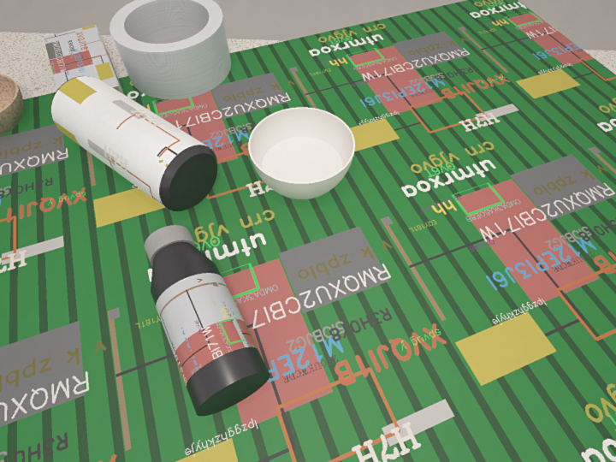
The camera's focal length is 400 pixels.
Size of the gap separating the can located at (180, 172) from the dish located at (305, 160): 24 millimeters
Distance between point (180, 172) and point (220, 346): 124 millimeters
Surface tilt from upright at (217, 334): 75°
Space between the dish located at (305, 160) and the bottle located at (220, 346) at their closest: 65 millimeters
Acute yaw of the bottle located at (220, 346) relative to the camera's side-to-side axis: 61°
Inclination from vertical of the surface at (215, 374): 80°
